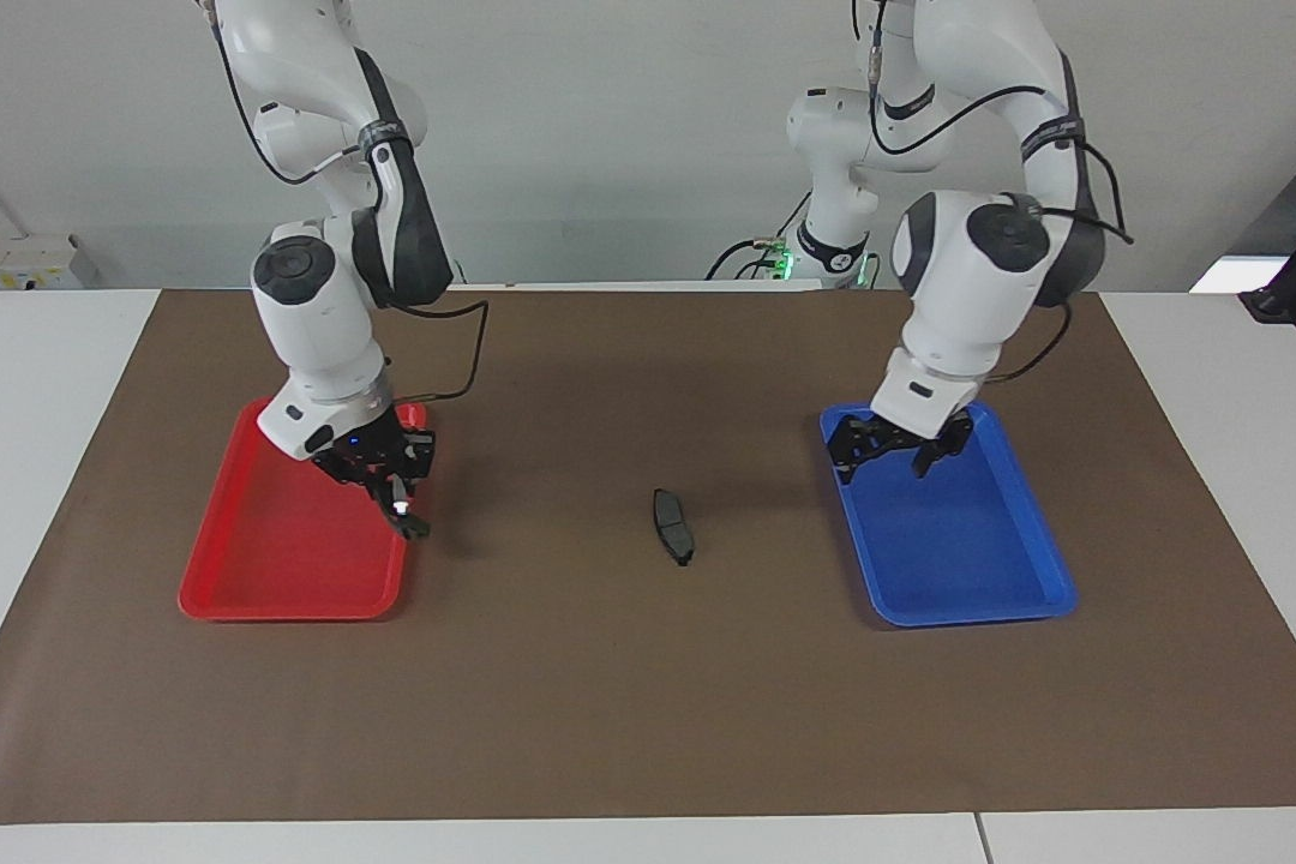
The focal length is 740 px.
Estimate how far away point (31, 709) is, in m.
0.837
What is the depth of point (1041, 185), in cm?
71.5
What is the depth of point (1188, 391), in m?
1.150
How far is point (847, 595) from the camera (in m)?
0.938
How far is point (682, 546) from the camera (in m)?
0.965
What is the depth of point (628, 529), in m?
0.988
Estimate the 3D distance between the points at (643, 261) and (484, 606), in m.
1.326
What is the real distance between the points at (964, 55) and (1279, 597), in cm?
81.5
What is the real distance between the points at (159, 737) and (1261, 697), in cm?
128.1
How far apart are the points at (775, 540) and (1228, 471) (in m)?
0.686
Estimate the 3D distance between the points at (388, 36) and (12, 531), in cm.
112.8
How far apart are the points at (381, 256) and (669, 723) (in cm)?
59.3
